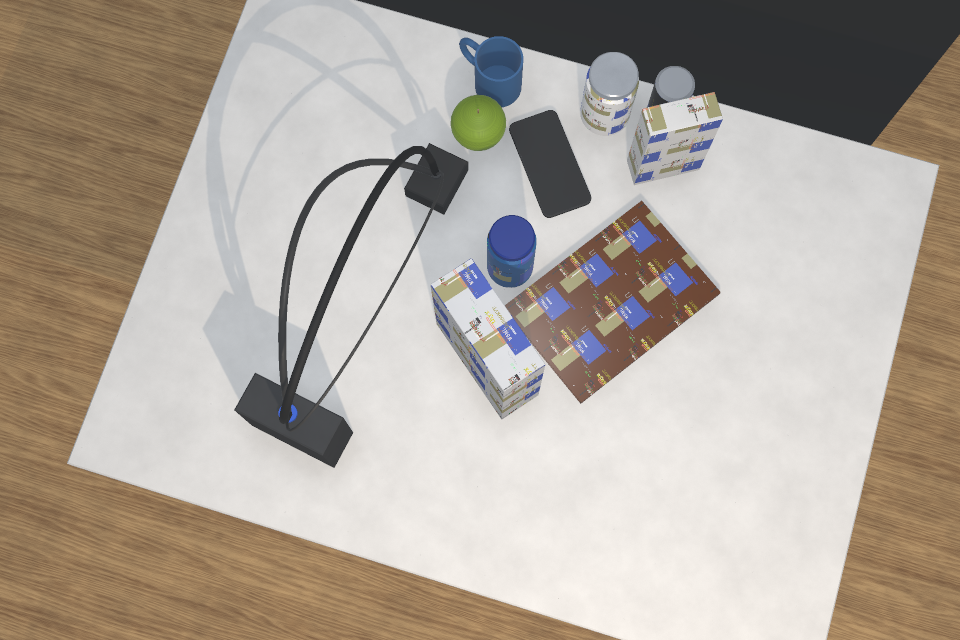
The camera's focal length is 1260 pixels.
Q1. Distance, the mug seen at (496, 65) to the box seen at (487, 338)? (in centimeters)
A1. 50 cm.

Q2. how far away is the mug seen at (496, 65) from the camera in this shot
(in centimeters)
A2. 182 cm.

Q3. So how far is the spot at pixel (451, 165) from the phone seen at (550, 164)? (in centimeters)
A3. 14 cm.

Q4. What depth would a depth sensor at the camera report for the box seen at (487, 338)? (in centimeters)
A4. 152 cm.

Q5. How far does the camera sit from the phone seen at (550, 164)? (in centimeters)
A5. 178 cm.

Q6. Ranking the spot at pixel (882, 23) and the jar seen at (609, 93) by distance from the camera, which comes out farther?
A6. The spot at pixel (882, 23).

